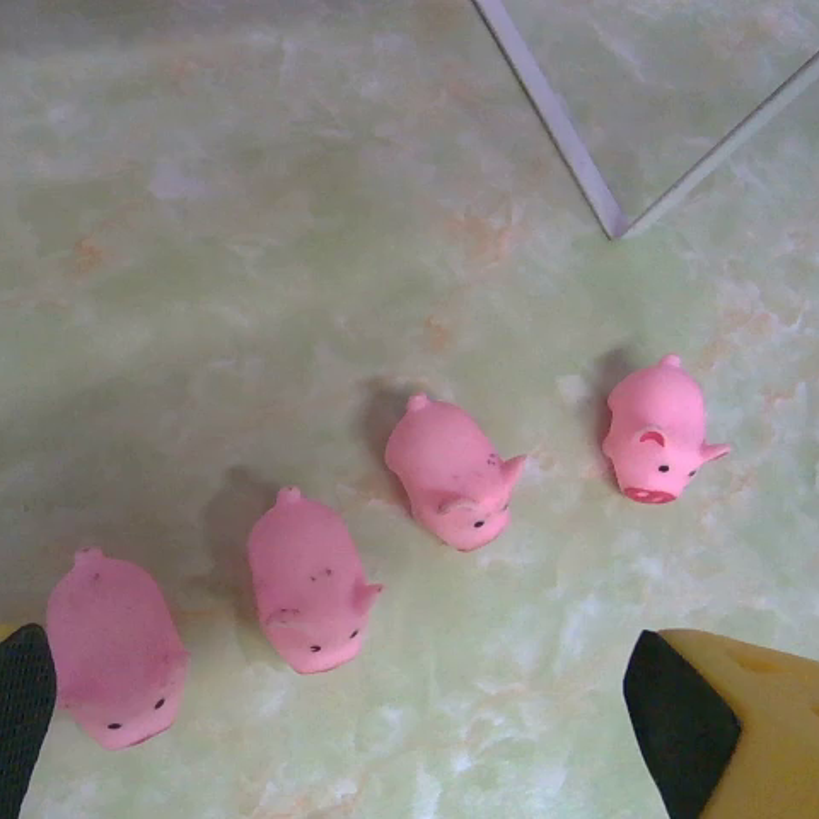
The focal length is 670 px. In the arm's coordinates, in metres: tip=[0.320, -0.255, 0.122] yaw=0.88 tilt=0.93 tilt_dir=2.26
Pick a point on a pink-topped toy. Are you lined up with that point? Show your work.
Pink-topped toy: pixel (654, 444)
Spot straight below the gripper: (253, 652)
Offset right in the image ~ 0.125 m
Offset up in the image ~ 0.066 m
Image right, in the arm's axes = (cos(yaw), sin(yaw)) = (cos(0.88), sin(0.88)) = (0.637, 0.771)
Image up, in the arm's axes = (-sin(yaw), cos(yaw)) = (-0.771, 0.637)
Move = offset right * image right + offset up * image up = 0.125 * (0.637, 0.771) + 0.066 * (-0.771, 0.637) = (0.029, 0.138) m
Goal = tip + move = (0.320, -0.255) + (0.029, 0.138) = (0.349, -0.117) m
Distance to move = sqrt(0.029**2 + 0.138**2) = 0.141 m
Lined up (within 0.02 m)? 0.141 >= 0.02, so no
